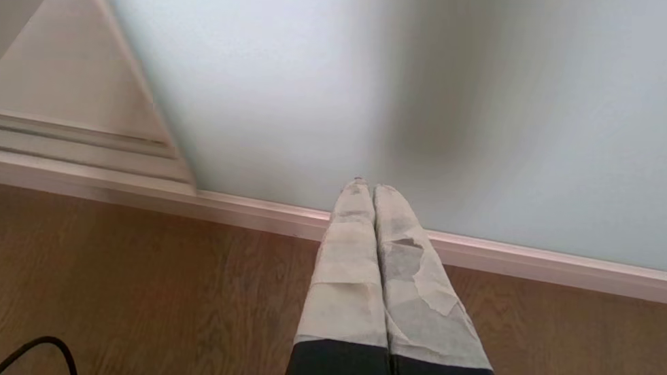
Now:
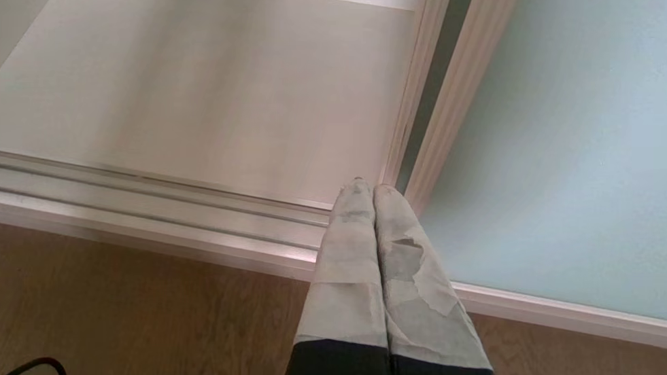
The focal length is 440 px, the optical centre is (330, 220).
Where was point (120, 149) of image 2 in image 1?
[131, 115]
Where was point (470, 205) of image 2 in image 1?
[462, 144]
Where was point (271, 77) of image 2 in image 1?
hidden
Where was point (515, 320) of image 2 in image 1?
[507, 275]
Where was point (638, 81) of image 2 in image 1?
[605, 1]
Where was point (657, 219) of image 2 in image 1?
[632, 152]
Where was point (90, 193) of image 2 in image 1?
[102, 155]
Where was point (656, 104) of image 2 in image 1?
[623, 26]
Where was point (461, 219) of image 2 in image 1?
[454, 160]
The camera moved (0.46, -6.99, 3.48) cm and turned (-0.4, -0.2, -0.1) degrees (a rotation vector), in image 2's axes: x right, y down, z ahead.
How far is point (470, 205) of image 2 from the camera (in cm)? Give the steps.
In image 1: (462, 144)
Lens distortion: small
Without the rotation = (462, 144) rotated by (0.4, 0.2, 0.1) degrees = (464, 141)
Disparity in y = 141 - 205 = -64 px
Pixels from centre = 141 - 220 = -79 px
Depth = (focal length * move down - pixels from centre * move ahead) / disparity = (440 * (-6.99) - (-79) * 3.48) / (-64) = (-3075.6 - (-274.92)) / (-64) = -2800.68 / (-64) = 43.8 cm
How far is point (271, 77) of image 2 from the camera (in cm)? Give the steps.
In image 1: hidden, so can't triangulate
Estimated depth: about 77.3 cm
